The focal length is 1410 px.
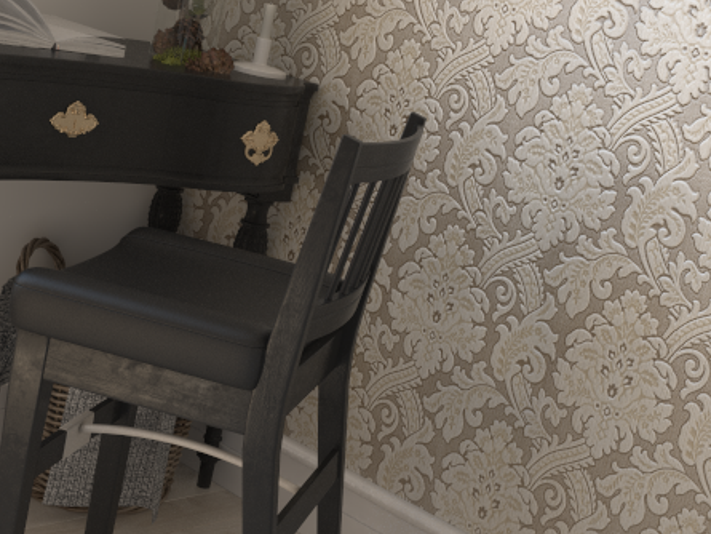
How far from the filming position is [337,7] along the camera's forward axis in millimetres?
2601

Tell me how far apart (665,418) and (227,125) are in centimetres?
88

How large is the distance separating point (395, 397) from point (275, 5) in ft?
2.45

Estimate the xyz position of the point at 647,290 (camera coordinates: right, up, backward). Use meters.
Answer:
(0.45, -0.04, -2.17)

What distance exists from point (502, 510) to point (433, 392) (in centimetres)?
24

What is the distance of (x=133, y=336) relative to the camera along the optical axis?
1.82m

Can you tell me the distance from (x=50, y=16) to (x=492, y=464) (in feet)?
3.59

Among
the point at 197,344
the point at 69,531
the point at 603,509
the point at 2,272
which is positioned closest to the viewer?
the point at 197,344

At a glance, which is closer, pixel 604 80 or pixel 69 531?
pixel 604 80

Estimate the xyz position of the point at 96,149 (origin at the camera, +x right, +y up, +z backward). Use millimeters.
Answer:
(-417, 190, -2285)

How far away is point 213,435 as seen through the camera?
9.10 ft

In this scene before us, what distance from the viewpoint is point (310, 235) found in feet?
5.73

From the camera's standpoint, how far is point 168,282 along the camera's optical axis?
2020 millimetres

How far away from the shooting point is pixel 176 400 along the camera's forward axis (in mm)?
1842

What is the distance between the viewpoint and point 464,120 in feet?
7.90

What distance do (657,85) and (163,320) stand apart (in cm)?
86

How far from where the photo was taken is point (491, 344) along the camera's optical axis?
238 cm

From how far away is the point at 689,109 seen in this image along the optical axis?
2.12 meters

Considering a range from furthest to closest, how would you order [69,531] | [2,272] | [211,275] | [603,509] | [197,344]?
[2,272] → [69,531] → [603,509] → [211,275] → [197,344]

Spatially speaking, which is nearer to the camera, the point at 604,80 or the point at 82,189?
the point at 604,80

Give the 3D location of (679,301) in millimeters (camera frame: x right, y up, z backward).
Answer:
(495, -52, -2136)

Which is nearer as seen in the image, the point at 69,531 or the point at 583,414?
the point at 583,414

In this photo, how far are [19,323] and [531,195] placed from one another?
881mm
